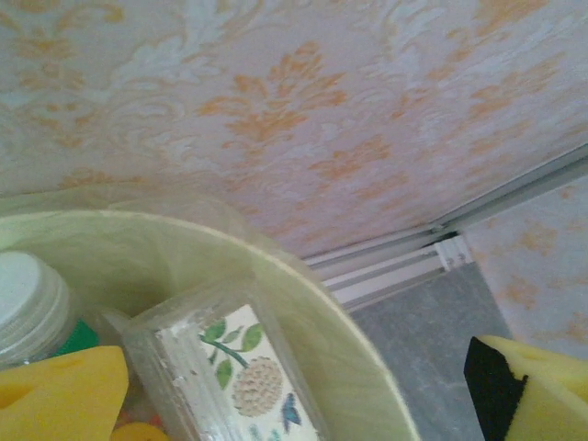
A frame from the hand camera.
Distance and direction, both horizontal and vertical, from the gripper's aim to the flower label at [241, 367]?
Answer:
0.8 inches left and 1.8 inches down.
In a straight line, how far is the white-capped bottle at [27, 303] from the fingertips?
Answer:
It's 4.1 inches.
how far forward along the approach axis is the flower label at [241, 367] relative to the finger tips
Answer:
Still 1.4 inches.
